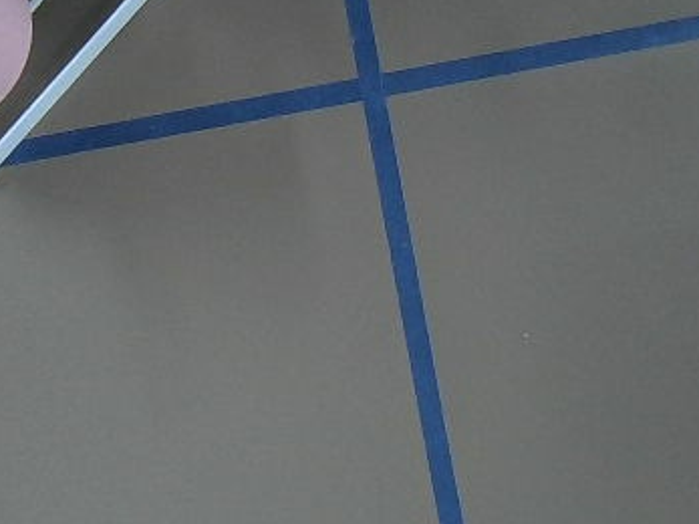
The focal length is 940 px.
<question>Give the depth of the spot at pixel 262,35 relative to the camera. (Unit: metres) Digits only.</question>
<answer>0.403</answer>
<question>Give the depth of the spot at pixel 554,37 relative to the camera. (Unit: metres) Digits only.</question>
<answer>0.402</answer>
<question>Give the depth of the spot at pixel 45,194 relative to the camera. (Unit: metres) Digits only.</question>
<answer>0.399</answer>
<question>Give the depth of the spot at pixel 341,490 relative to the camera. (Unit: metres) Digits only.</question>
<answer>0.393</answer>
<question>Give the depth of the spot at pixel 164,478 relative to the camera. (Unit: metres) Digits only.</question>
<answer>0.393</answer>
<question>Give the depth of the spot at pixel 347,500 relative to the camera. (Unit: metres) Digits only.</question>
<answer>0.392</answer>
